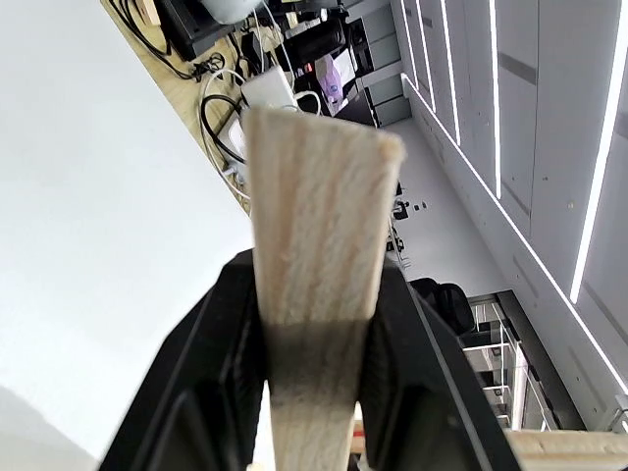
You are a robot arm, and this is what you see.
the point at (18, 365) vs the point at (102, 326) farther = point at (102, 326)
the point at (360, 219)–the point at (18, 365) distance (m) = 0.218
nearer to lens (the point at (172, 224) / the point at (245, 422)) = point at (245, 422)
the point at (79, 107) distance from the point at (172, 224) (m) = 0.121
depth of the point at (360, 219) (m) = 0.056
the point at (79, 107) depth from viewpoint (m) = 0.245
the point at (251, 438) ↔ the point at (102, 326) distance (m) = 0.202
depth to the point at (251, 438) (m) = 0.068
